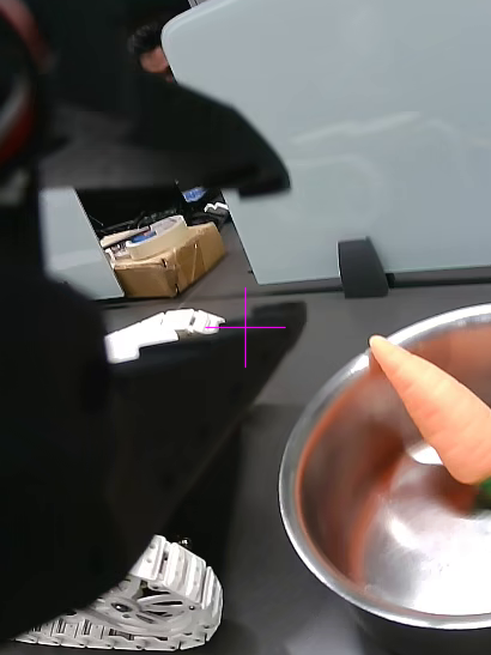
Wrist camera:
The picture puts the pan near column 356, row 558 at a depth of 28.7cm.
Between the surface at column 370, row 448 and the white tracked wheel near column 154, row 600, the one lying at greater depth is the surface at column 370, row 448.
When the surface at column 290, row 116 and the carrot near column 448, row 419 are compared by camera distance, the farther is the surface at column 290, row 116.
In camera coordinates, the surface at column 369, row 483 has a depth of 32.2cm.
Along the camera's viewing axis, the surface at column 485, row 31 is 37.6cm out.
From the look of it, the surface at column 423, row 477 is 32.4cm from the camera.
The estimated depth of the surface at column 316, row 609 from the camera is 28.2cm.
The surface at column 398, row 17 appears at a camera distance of 40.9cm.
